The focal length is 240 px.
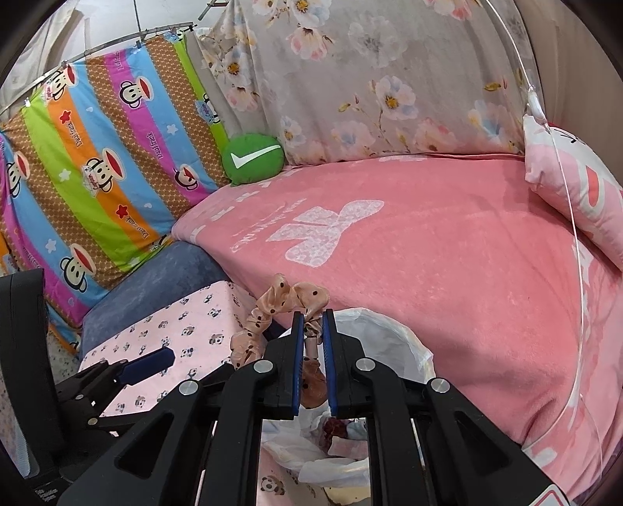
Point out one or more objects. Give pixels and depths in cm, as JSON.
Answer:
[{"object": "peach polka-dot scrunchie", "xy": [288, 300], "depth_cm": 14.5}]

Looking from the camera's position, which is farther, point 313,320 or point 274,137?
point 274,137

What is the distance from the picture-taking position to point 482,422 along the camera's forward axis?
0.045 m

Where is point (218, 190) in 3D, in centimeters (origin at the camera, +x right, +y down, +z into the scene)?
(-51.3, -38.9, 120.8)

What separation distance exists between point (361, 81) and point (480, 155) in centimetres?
48.0

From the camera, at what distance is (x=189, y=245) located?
94.6 cm

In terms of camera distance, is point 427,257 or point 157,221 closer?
point 427,257

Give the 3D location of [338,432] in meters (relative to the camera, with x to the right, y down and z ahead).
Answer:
(0.046, 0.306, 0.354)

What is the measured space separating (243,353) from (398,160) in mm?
860

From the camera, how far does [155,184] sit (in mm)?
937

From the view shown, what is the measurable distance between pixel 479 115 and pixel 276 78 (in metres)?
0.846

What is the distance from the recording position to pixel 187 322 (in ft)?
1.626

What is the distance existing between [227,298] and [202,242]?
1.267 feet

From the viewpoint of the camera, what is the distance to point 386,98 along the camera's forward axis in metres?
0.669

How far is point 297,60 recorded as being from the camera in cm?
72.8

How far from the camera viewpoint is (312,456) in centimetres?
27.2

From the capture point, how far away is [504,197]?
397 mm

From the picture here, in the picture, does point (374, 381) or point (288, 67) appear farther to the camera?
point (288, 67)
